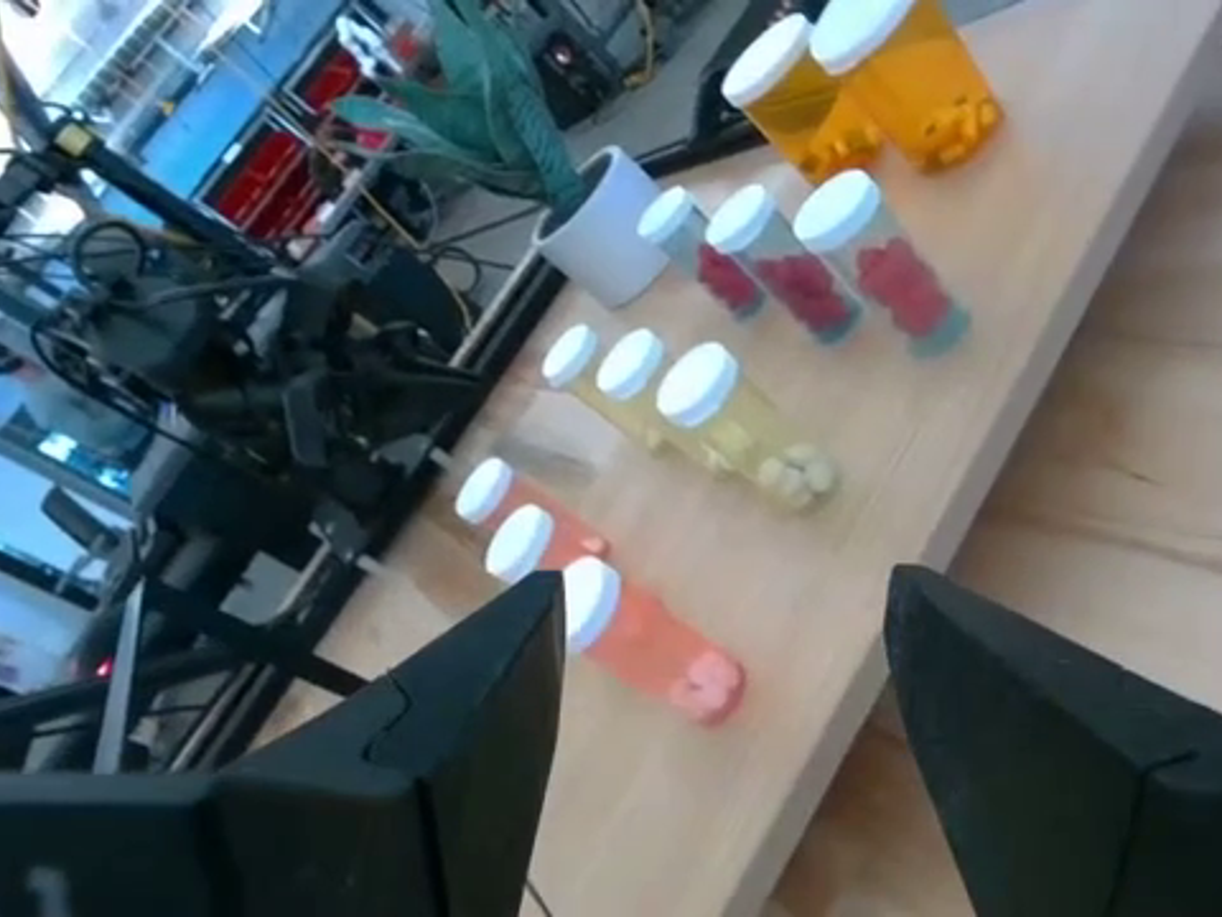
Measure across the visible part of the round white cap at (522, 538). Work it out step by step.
Physical size ≈ 2.6 cm
Endpoints: (501, 580), (538, 507)
Size in pixels = √((538 − 501)² + (580 − 507)²) = 82 px
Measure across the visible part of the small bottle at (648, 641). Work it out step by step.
Physical size ≈ 2.3 cm
Endpoints: (624, 679), (668, 610)
Size in pixels = √((668 − 624)² + (679 − 610)²) = 82 px
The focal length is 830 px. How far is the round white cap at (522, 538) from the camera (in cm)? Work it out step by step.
Distance from the camera = focal length × physical size ÷ size in pixels = 830 × 2.6 ÷ 82 = 26.3 cm
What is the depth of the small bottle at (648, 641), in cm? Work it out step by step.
Distance from the camera = focal length × physical size ÷ size in pixels = 830 × 2.3 ÷ 82 = 23.3 cm
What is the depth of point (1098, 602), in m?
0.235
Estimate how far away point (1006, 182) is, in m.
0.303
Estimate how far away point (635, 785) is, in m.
0.264
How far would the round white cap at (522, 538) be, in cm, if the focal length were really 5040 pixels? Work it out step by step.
Distance from the camera = focal length × physical size ÷ size in pixels = 5040 × 2.6 ÷ 82 = 159.8 cm
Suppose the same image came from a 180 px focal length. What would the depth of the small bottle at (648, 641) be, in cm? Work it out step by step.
Distance from the camera = focal length × physical size ÷ size in pixels = 180 × 2.3 ÷ 82 = 5.0 cm
